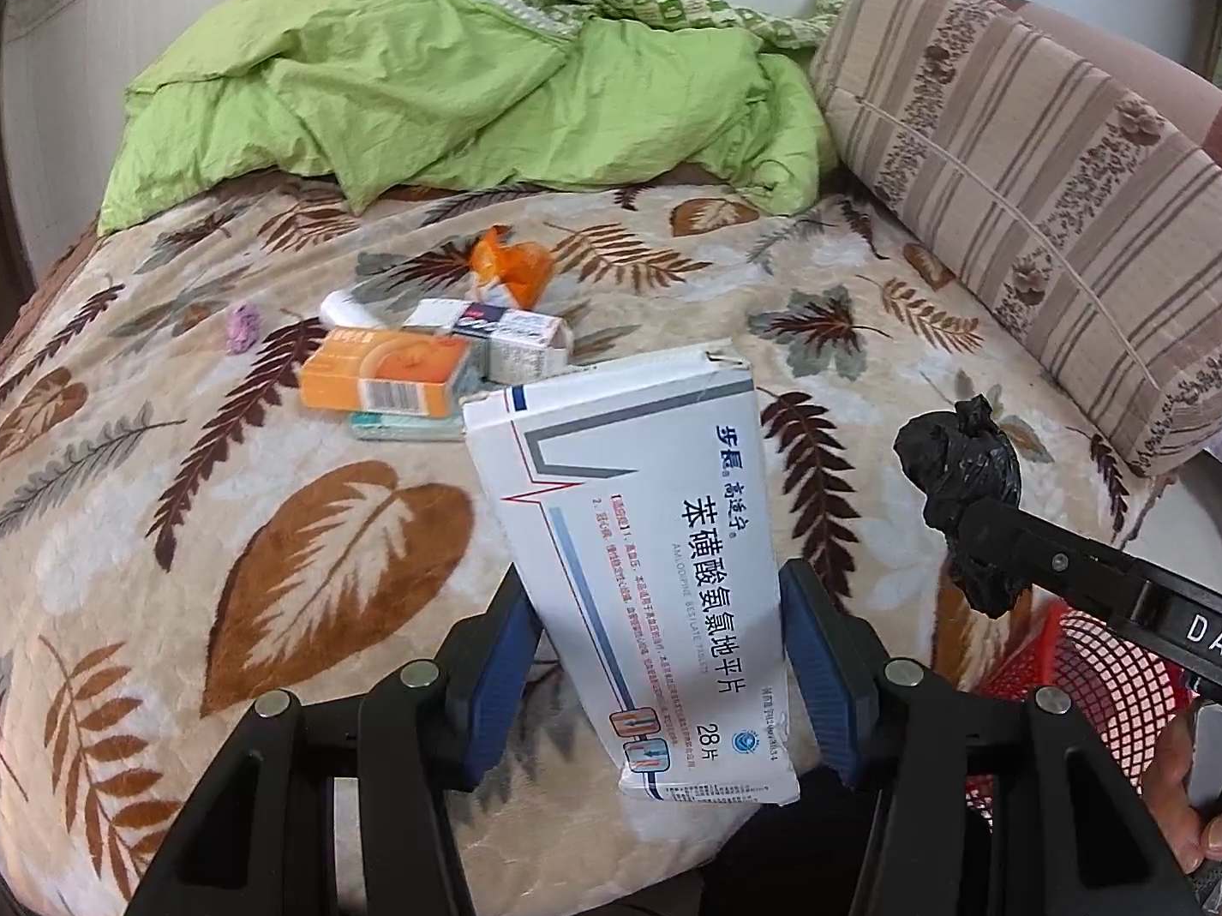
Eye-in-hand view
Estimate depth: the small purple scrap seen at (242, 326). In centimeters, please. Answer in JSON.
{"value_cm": 29.7}

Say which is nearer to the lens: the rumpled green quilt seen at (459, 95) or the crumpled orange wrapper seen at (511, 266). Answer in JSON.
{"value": "crumpled orange wrapper"}

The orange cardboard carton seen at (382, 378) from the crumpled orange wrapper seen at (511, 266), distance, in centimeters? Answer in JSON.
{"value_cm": 13.2}

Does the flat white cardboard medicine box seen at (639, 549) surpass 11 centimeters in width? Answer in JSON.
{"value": false}

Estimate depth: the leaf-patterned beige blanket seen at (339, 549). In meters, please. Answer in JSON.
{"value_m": 0.225}

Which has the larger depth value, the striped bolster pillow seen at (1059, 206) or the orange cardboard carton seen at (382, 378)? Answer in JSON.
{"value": "striped bolster pillow"}

